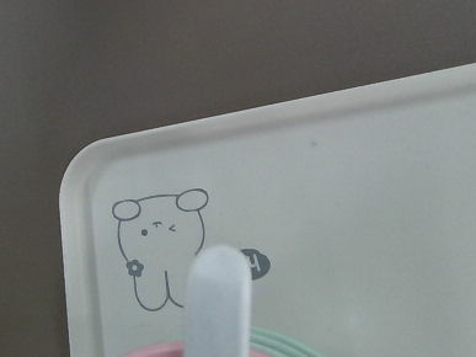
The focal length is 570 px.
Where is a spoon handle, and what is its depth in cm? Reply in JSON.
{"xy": [217, 331], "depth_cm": 15.4}
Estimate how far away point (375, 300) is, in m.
0.270
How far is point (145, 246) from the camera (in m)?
0.322
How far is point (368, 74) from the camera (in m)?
0.288
